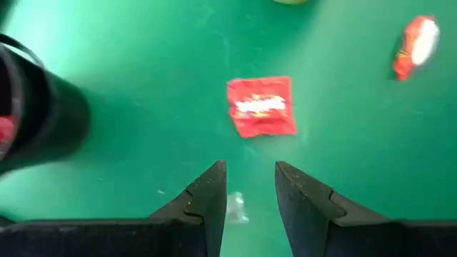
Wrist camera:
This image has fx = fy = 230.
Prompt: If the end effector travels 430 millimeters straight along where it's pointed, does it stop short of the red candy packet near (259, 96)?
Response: no

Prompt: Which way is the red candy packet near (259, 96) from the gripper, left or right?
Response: right

